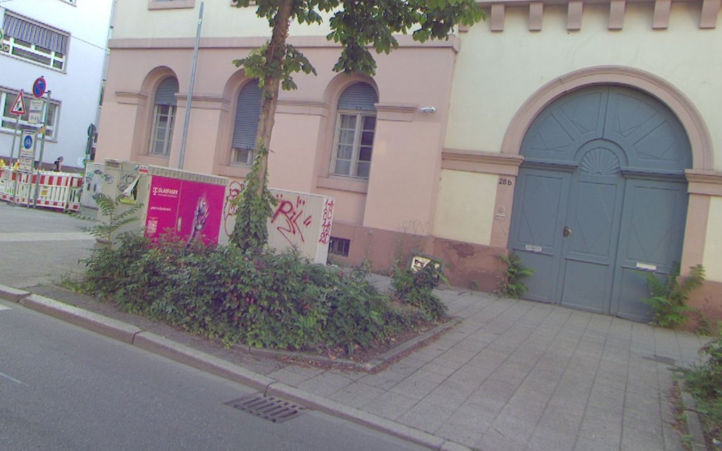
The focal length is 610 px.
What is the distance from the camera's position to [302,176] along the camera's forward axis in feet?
42.2

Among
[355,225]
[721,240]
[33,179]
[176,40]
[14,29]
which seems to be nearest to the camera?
[721,240]

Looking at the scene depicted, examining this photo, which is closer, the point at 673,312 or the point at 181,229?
the point at 181,229

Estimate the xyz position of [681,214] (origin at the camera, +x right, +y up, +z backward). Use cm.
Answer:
(529, 19, -1069)

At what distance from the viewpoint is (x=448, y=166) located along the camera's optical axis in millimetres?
11989

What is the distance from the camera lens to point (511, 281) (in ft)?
38.0

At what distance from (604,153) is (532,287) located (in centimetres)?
262

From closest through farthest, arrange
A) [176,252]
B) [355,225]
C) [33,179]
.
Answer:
[176,252] → [355,225] → [33,179]

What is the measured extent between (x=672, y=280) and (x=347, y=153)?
652 centimetres

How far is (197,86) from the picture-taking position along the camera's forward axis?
14.1m

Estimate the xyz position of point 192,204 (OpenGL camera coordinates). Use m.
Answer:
(-2.40, 0.29, -8.44)

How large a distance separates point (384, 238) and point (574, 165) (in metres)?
3.68

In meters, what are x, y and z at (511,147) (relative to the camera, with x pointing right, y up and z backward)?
(2.78, 1.41, -11.58)

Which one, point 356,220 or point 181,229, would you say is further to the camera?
point 356,220

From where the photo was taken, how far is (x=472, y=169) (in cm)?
1181

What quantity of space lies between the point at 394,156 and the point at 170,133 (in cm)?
642

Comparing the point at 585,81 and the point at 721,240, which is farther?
the point at 585,81

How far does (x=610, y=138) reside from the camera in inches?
438

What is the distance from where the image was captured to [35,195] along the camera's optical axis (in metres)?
16.5

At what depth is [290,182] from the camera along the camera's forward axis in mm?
12979

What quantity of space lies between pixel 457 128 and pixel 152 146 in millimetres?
8005

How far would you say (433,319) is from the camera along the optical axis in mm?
8448

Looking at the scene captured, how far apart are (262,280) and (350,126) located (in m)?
7.83
